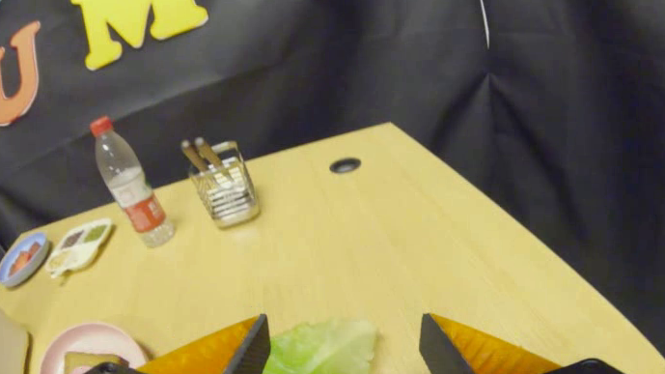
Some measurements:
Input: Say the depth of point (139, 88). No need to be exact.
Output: 64 centimeters.
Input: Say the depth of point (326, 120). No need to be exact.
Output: 81 centimeters.
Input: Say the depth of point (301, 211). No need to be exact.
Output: 45 centimeters.
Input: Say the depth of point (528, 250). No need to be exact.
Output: 27 centimeters.
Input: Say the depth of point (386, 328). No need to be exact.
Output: 25 centimeters.
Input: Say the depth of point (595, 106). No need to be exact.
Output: 45 centimeters.
